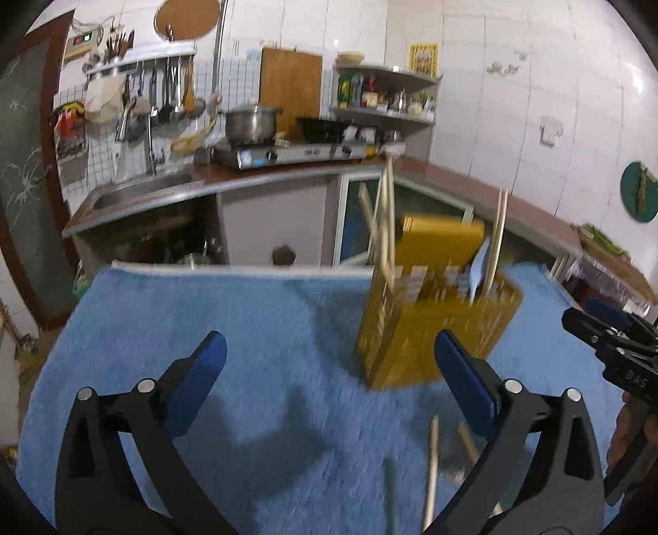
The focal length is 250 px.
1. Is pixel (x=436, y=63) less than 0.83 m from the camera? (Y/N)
N
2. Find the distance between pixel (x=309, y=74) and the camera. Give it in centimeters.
About 130.0 cm
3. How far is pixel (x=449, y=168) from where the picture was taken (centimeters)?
About 155.2 cm
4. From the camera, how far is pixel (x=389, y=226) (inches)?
About 8.8 in
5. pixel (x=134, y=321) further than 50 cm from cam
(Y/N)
N
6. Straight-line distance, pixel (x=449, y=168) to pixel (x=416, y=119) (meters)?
About 0.418 m
